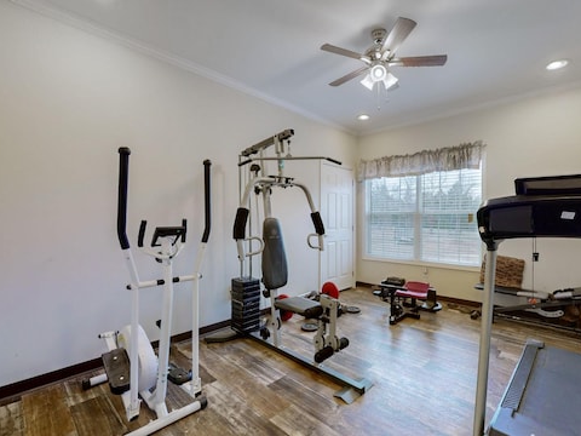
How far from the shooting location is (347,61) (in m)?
2.82

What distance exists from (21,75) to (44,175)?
0.70 metres

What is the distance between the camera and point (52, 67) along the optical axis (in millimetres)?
2404

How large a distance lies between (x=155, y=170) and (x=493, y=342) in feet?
12.2

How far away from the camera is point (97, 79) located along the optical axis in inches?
102

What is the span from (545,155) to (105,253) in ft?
15.5

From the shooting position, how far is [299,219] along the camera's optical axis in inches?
162

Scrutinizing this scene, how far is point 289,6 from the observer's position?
7.08 feet

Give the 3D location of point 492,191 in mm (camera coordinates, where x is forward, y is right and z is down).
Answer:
(3554, 2696, -347)

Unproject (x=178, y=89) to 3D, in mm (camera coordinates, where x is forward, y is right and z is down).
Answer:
(3041, -1089, -1288)

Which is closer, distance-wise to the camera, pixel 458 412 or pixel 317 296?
pixel 458 412

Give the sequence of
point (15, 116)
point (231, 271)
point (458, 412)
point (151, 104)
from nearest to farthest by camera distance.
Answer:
1. point (458, 412)
2. point (15, 116)
3. point (151, 104)
4. point (231, 271)

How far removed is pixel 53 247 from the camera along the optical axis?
95.0 inches

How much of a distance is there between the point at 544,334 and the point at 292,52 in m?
3.88

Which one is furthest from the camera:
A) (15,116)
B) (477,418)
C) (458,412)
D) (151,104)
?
(151,104)

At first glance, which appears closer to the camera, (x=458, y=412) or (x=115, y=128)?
(x=458, y=412)

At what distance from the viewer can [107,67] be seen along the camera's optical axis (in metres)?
2.64

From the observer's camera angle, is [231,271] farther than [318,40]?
Yes

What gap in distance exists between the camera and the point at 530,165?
324 cm

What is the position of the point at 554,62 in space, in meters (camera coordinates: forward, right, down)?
(2.59, 2.64, -1.55)

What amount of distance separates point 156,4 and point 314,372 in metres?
3.06

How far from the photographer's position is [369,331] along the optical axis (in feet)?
10.3

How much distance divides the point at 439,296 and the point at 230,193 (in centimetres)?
330
